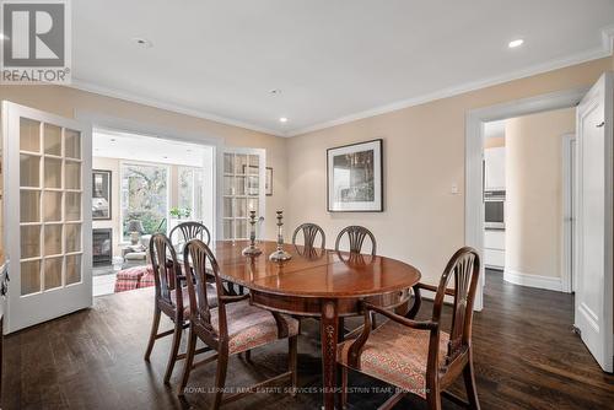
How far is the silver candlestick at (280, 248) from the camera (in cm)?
224.9
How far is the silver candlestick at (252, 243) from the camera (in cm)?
248.5
